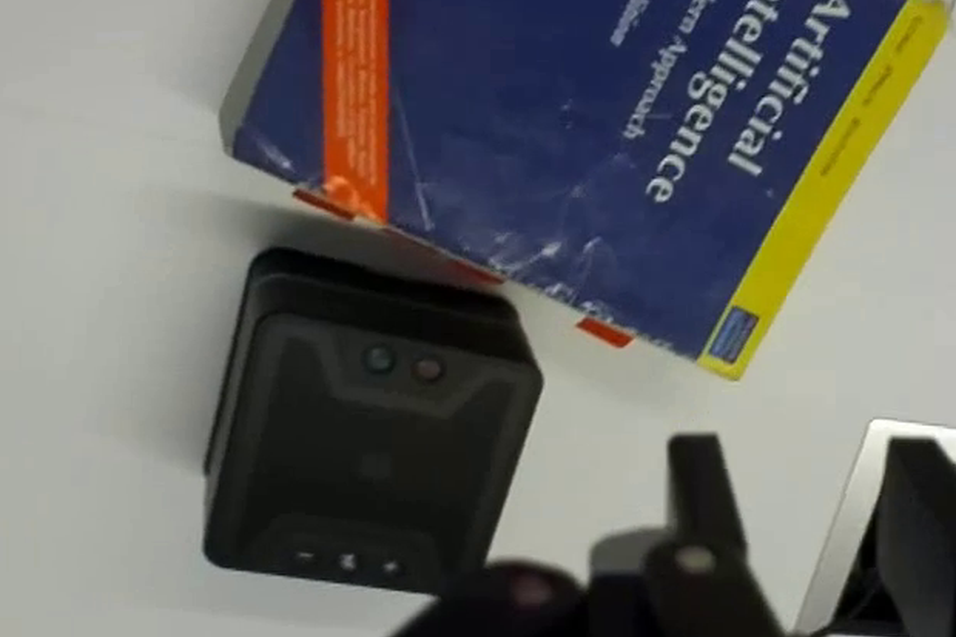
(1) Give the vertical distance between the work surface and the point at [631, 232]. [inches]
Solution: 1.7
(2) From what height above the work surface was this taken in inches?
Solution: 19.0
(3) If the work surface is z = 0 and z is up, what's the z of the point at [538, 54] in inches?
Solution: 1.5
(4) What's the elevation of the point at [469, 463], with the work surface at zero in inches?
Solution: 2.8
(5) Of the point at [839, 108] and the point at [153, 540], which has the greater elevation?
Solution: point at [839, 108]
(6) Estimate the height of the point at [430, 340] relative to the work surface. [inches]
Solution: 2.6
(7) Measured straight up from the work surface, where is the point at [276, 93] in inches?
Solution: 1.8
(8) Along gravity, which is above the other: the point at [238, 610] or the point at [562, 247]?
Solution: point at [562, 247]
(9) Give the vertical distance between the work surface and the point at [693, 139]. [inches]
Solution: 1.6
